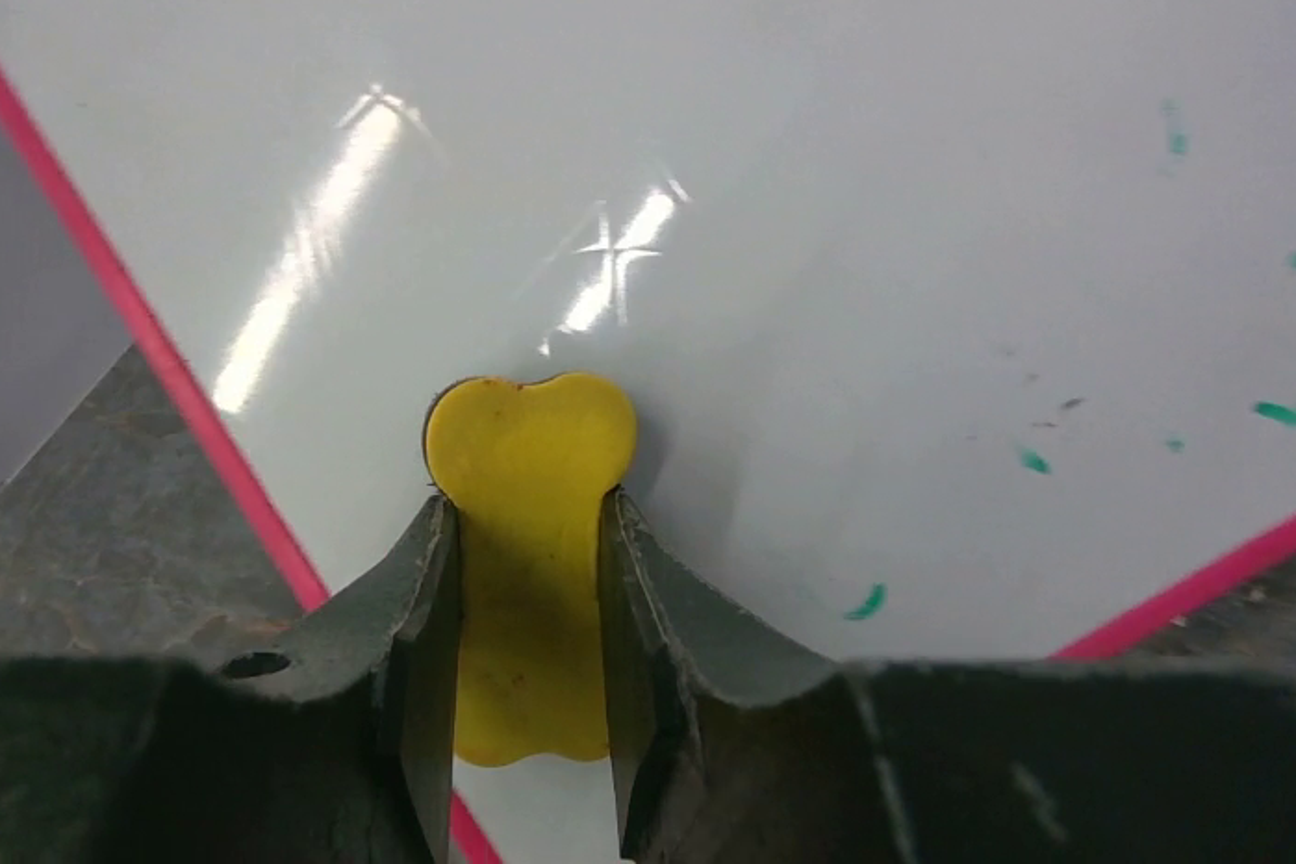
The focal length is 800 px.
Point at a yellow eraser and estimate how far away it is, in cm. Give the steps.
Pixel: (527, 442)
Endpoints: (527, 387), (548, 751)
Size in the image = √((548 - 527)² + (751 - 387)²) = 365 px
Actual size ≈ 6.3 cm
Distance = focal length · actual size / size in the image = 800 · 6.3 / 365 = 13.8 cm
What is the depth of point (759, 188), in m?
0.16
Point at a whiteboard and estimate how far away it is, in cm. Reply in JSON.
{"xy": [909, 214], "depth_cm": 15.6}
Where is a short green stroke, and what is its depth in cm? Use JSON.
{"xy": [1285, 414], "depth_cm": 15.6}
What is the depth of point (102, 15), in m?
0.16
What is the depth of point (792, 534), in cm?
16.1
